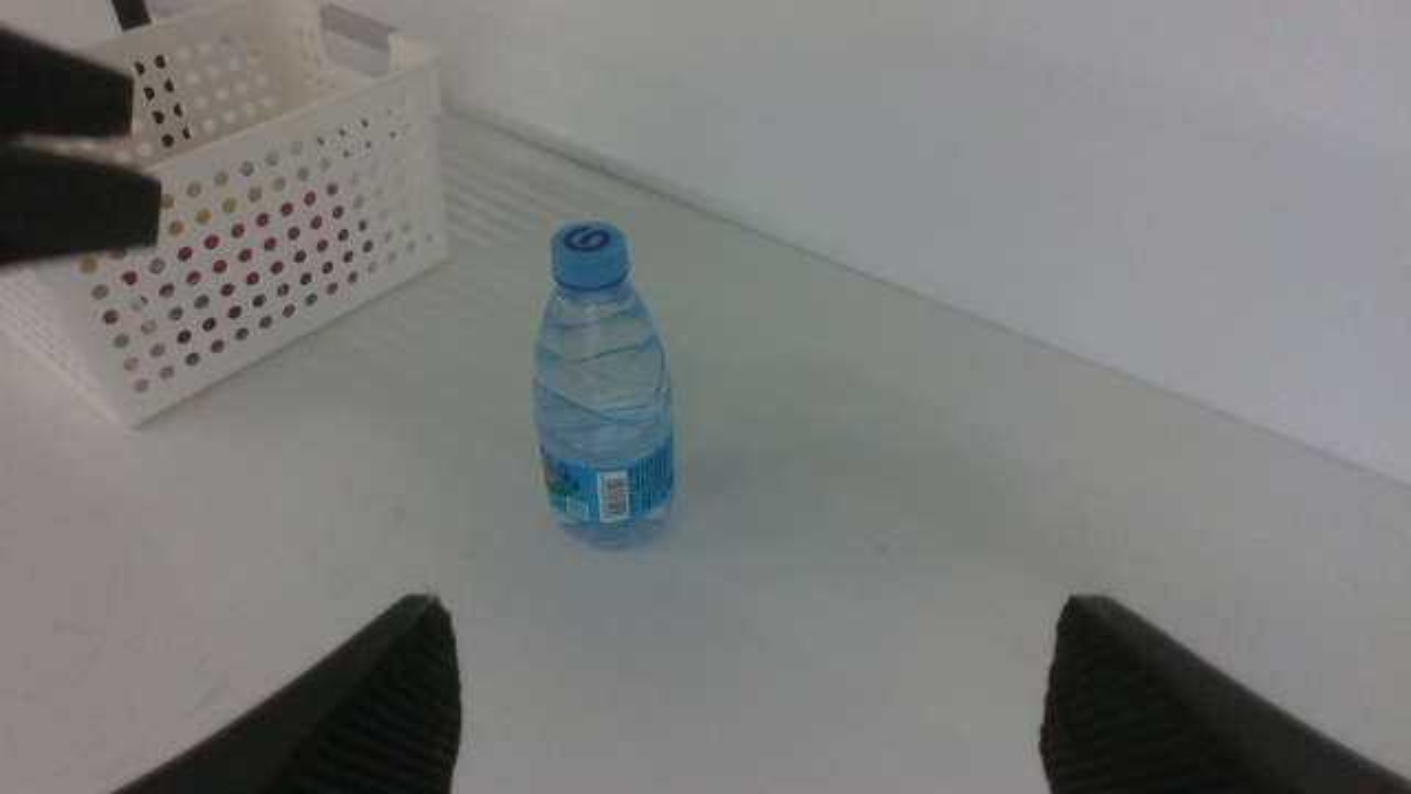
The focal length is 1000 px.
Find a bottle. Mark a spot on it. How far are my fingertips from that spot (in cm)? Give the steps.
Where the fingertips would meet: at (760, 662), depth ≈ 11.9 cm
Bottle: at (600, 360), depth ≈ 42.0 cm
Ahead = object depth - fingertip depth = 42.0 - 11.9 = 30.1 cm
Right of the fingertips ≈ -5.0 cm
Down from the fingertips ≈ -4.7 cm
Total distance = √(ahead² + right² + down²) = √(30.1² + (-5.0)² + (-4.7)²) = 30.9 cm
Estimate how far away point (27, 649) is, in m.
0.458
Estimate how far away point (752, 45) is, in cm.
64.4
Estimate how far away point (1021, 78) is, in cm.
55.1
